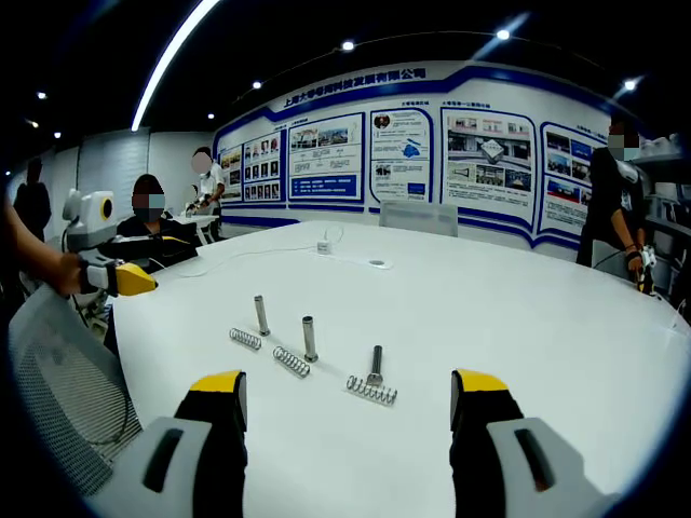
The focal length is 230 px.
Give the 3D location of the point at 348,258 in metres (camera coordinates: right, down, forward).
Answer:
(-0.004, -0.024, 0.640)

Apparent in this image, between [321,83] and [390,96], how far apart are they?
102.8 cm

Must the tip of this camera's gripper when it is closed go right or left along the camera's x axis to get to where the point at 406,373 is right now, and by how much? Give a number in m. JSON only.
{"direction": "right", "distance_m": 0.061}

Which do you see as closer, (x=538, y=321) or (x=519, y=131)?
(x=538, y=321)

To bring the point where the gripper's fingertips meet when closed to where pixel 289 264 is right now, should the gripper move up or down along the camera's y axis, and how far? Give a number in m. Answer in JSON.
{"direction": "up", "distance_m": 0.068}

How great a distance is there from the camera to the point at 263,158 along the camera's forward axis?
3.068 meters

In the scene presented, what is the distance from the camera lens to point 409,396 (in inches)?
7.87

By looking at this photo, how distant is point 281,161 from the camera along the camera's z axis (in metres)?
2.911

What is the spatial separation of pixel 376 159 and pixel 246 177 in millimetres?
2393

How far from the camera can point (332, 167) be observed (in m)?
2.536

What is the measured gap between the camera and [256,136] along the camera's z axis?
3038 mm

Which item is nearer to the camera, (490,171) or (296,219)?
(490,171)

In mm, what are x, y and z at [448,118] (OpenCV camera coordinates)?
(960, -1445, 1703)

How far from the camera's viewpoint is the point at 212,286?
440 mm

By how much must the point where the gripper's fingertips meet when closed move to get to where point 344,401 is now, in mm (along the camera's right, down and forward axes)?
(-9, 71, 70)

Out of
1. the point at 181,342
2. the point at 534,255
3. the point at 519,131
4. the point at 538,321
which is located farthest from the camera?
the point at 519,131

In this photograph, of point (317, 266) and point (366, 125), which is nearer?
point (317, 266)

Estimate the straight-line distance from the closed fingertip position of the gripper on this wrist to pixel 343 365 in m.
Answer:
0.134

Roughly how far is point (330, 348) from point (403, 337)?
101mm

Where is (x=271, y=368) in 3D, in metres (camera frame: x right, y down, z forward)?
(-0.091, 0.118, 0.236)

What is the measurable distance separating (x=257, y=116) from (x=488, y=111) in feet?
10.969

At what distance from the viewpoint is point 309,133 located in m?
2.537

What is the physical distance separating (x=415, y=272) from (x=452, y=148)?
188.4 centimetres

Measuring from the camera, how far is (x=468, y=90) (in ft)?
4.867

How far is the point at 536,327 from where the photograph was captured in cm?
28.6

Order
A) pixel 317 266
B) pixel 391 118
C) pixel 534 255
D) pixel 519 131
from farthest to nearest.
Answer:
1. pixel 391 118
2. pixel 519 131
3. pixel 534 255
4. pixel 317 266

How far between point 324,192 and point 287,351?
104.59 inches
